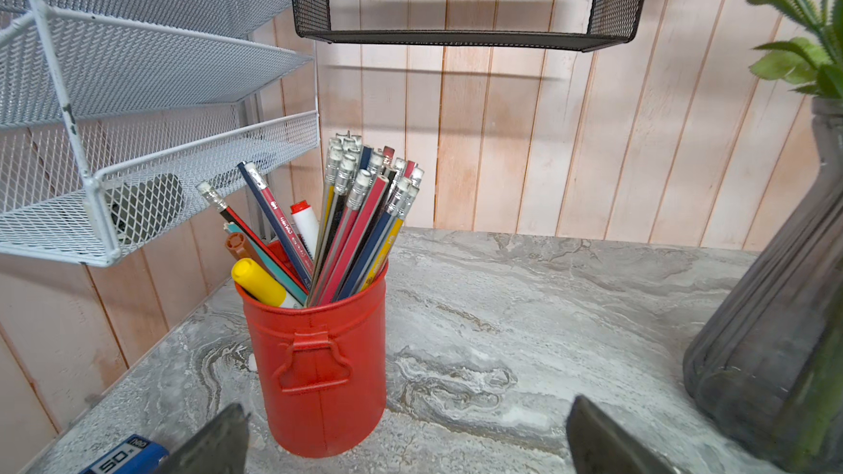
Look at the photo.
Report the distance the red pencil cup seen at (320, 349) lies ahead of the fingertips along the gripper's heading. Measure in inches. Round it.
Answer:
3
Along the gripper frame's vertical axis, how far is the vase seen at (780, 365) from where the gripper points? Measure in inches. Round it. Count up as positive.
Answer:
-3
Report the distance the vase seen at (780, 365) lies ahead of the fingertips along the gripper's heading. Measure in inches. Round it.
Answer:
3
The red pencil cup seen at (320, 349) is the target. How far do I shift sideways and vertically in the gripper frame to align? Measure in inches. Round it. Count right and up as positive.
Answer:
[-2, -2]
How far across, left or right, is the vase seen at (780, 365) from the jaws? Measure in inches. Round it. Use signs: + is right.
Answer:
10
